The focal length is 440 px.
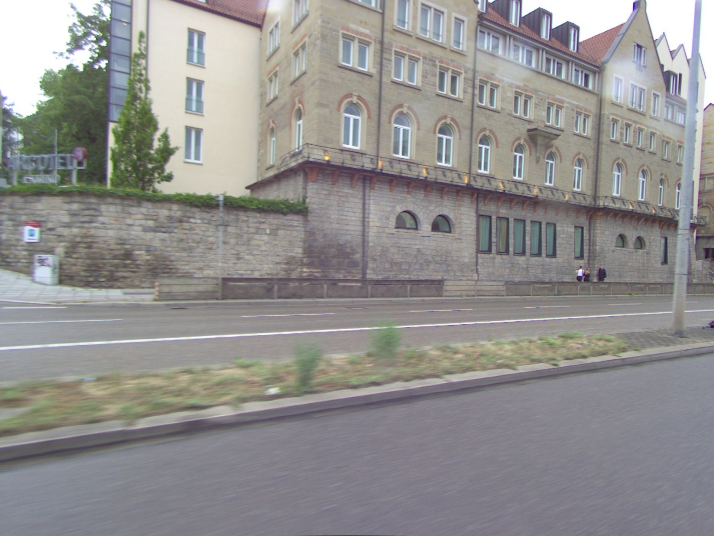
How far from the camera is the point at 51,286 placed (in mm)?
16102

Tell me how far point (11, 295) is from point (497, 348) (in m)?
14.9

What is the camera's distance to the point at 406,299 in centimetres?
1871

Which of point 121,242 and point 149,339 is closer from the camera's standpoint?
point 149,339

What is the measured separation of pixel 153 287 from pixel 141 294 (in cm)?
102

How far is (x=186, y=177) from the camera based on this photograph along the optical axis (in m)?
28.6

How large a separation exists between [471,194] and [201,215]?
630 inches

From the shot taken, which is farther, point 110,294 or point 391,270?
point 391,270

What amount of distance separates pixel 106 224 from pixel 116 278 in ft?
7.06

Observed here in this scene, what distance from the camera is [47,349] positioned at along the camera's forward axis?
7.00 metres

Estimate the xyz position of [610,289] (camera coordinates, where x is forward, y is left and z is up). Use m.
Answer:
(28.71, -16.50, -1.37)

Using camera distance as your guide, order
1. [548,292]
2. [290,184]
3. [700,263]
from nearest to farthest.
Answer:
1. [290,184]
2. [548,292]
3. [700,263]

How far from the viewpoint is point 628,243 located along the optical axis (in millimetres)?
35233

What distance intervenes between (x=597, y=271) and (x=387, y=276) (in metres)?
20.8

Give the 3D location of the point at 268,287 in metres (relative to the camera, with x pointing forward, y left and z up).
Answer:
(16.82, 3.39, -0.72)

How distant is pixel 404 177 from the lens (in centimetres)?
2438

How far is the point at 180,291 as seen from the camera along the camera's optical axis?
15.2 metres

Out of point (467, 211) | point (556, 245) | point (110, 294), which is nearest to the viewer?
point (110, 294)

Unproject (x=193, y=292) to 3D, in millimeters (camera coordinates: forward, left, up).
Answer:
(15436, 5774, -847)

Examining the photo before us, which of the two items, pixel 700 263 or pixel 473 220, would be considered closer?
pixel 473 220

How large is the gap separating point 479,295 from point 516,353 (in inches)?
607

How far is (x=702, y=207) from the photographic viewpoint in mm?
52850

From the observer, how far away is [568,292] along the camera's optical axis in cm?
2557
